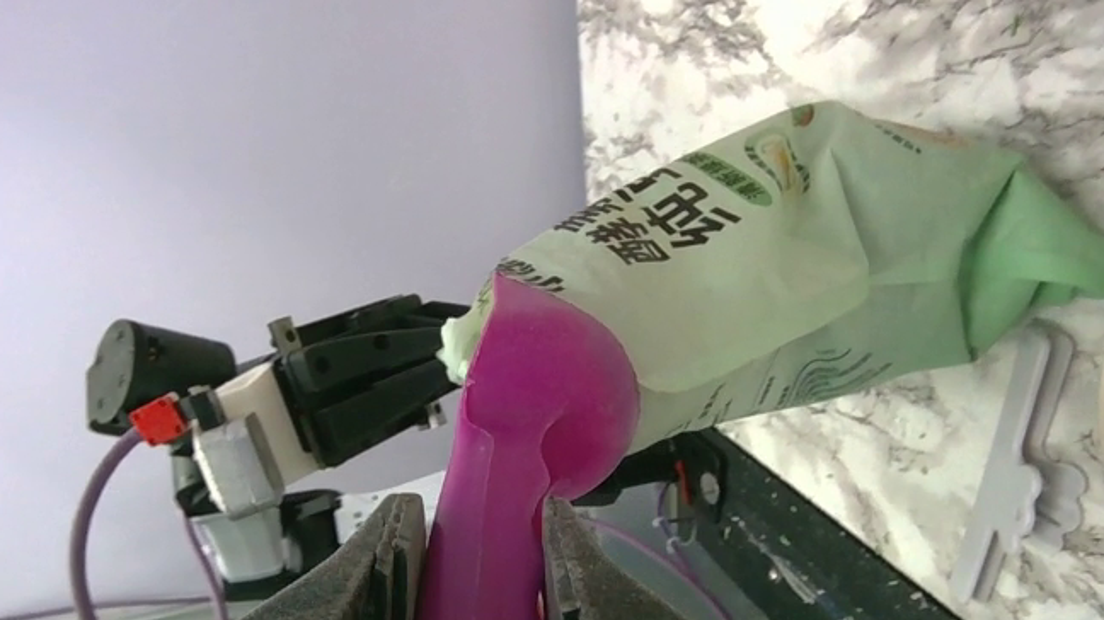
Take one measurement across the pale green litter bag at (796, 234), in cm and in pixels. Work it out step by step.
Actual size ≈ 12.2 cm
Endpoints: (750, 129), (862, 386)
Size in pixels = √((862 - 750)² + (386 - 129)²) = 280 px
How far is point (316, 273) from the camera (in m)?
0.863
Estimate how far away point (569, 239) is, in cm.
25.7
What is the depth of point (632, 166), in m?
0.705
